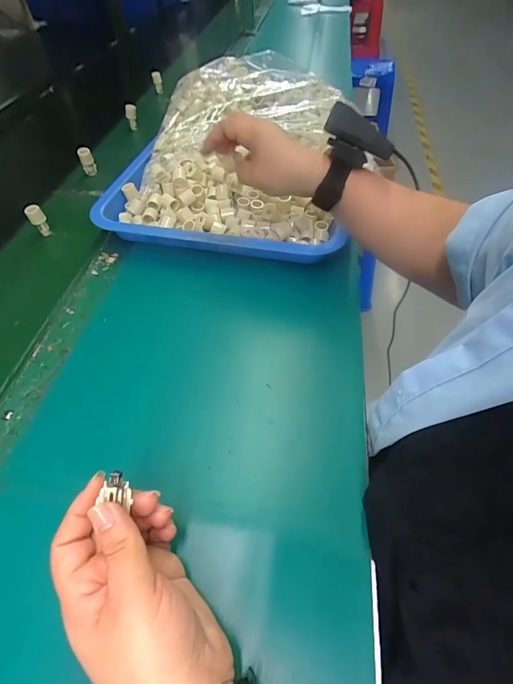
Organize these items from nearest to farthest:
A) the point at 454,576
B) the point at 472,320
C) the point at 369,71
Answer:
the point at 454,576 < the point at 472,320 < the point at 369,71

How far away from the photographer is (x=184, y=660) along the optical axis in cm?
16.8

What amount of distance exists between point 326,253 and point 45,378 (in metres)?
0.33

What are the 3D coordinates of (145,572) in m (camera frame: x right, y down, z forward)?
(-0.057, 0.119, 0.185)

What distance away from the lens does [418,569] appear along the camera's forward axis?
0.609ft

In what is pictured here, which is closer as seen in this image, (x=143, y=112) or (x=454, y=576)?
(x=454, y=576)

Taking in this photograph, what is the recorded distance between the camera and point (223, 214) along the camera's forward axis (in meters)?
0.49

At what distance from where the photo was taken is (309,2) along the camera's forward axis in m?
1.58

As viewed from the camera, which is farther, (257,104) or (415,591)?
(257,104)

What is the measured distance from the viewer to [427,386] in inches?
9.29

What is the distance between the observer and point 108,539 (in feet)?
0.64

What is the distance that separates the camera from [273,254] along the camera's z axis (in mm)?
431

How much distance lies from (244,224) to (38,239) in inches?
12.19

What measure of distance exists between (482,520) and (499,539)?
1.1cm

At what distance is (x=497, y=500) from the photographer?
17.1 cm

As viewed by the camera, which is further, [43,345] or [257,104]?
[257,104]

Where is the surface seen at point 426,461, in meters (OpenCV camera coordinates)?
(0.100, 0.071, 0.210)

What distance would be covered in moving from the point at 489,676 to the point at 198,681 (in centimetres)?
12.6

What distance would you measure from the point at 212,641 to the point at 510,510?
0.546 ft

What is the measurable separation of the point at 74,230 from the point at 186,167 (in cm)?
19.3

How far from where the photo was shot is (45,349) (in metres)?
0.39

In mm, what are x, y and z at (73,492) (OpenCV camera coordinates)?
(-166, 136, 322)

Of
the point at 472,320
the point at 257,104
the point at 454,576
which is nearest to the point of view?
the point at 454,576
